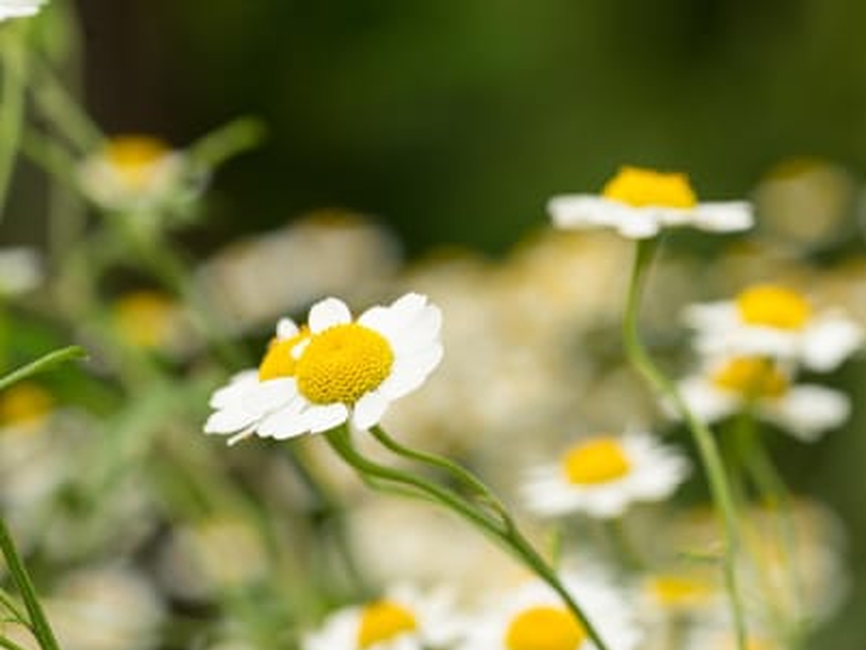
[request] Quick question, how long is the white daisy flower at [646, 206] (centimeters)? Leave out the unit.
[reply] 2.1
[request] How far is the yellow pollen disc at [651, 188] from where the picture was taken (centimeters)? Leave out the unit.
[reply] 26.5
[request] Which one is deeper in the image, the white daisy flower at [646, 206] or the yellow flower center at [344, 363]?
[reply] white daisy flower
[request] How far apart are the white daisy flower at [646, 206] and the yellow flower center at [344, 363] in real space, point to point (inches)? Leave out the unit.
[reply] 2.1
